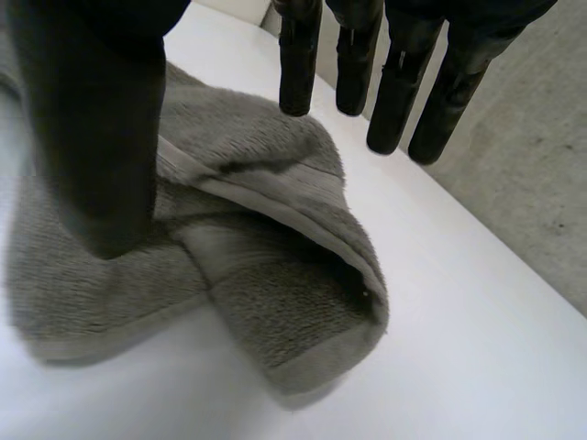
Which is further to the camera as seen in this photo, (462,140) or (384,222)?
(462,140)

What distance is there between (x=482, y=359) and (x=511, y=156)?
40.1cm

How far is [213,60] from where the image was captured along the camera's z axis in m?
0.56

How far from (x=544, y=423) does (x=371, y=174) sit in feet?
1.13

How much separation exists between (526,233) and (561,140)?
0.491 feet

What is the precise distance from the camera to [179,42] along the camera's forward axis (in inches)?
21.55

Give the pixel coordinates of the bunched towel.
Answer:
(267, 266)

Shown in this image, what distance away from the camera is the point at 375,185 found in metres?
0.51

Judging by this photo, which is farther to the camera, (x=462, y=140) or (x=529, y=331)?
(x=462, y=140)

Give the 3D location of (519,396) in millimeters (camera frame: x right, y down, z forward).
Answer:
(192, 151, 300)

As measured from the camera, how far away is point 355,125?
678mm

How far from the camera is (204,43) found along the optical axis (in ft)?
1.96

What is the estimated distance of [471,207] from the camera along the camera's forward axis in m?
0.63

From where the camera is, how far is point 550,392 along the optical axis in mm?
329

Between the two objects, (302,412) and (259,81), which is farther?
(259,81)

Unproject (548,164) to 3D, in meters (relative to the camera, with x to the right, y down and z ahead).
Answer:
(0.399, -0.081, 0.551)

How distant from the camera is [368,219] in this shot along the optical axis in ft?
1.37

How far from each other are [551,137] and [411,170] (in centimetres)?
21.2
